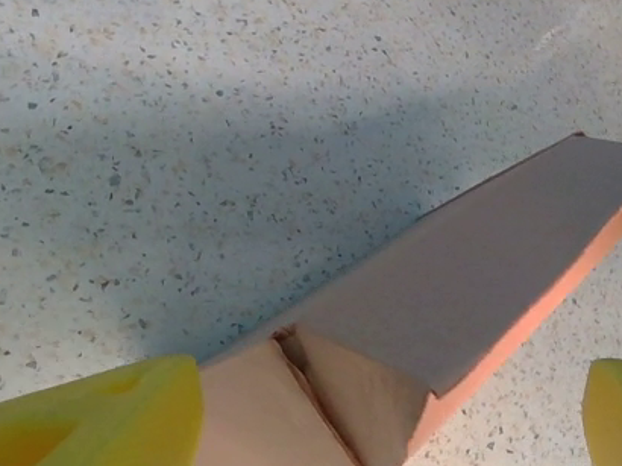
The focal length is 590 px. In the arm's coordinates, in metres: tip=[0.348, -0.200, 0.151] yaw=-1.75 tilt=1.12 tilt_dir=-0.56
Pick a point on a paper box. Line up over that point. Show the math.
Paper box: pixel (320, 403)
Going straight down, the gripper lands at: (137, 444)
Gap right in the picture ≈ 0.016 m
Gap up in the picture ≈ 0.005 m
Picture right, in the arm's axes = (cos(yaw), sin(yaw)) = (cos(-1.75), sin(-1.75)) = (-0.178, -0.984)
Picture up, in the arm's axes = (-sin(yaw), cos(yaw)) = (0.984, -0.178)
Move = gap right × picture right + gap up × picture up = 0.016 × (-0.178, -0.984) + 0.005 × (0.984, -0.178) = (0.002, -0.017) m
Goal = tip + move = (0.348, -0.200) + (0.002, -0.017) = (0.350, -0.217) m
Distance to move = √(0.002² + (-0.017)²) = 0.017 m
Lined up before moving (within 0.02 m)? 0.017 < 0.02, so yes
